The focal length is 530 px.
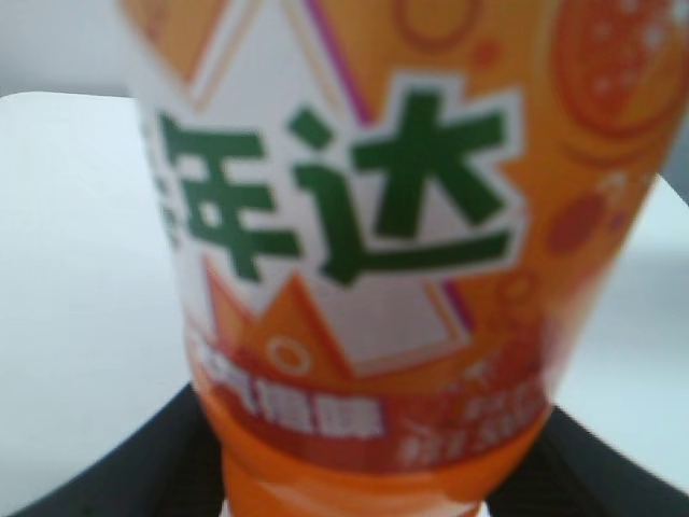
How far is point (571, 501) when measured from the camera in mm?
71

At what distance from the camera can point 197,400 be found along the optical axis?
9.7 cm

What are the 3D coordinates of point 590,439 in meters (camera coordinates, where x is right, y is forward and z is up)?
(0.038, 0.084, -0.031)

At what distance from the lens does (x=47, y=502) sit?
0.228 ft

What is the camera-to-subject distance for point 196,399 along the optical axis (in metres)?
0.098

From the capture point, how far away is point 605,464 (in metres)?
0.077

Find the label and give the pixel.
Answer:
(355, 215)

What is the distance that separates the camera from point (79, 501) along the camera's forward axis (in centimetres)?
6.9

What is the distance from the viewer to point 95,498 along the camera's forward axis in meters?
0.070

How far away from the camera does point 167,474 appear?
7.8 centimetres

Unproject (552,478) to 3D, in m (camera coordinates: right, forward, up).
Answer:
(0.030, 0.078, -0.034)
